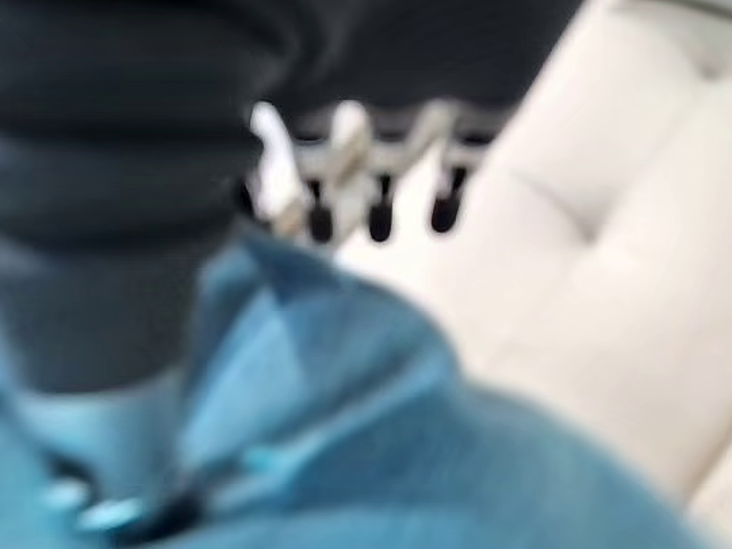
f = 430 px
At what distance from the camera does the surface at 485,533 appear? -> Looks like 3.6 inches.
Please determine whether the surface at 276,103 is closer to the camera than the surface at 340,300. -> Yes.
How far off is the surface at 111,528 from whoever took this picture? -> 3.1 inches or so.
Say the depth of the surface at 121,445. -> 3.0 inches or so.
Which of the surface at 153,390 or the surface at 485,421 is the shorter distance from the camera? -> That would be the surface at 153,390.
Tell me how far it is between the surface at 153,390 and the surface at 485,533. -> Looks like 3.0 inches.
